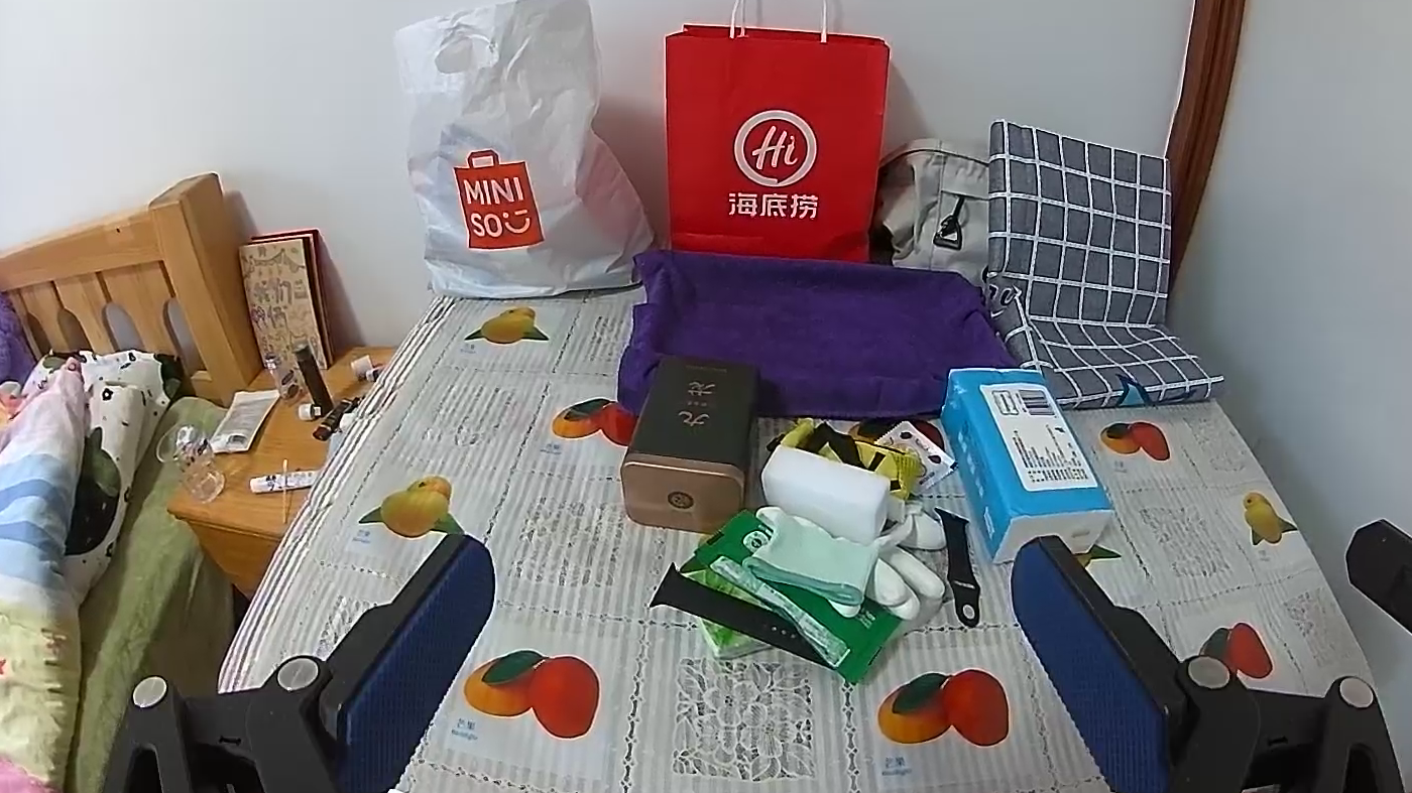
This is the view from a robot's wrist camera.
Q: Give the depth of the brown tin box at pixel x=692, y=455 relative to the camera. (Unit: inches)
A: ~15.7 inches
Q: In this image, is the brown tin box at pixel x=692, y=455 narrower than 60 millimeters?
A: No
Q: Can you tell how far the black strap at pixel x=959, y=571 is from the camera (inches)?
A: ~15.7 inches
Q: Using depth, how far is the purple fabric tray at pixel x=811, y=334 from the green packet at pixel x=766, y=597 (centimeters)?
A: ~32.5 centimeters
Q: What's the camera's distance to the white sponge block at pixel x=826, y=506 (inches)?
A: ~15.4 inches
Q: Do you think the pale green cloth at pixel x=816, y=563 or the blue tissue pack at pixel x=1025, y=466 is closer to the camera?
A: The pale green cloth
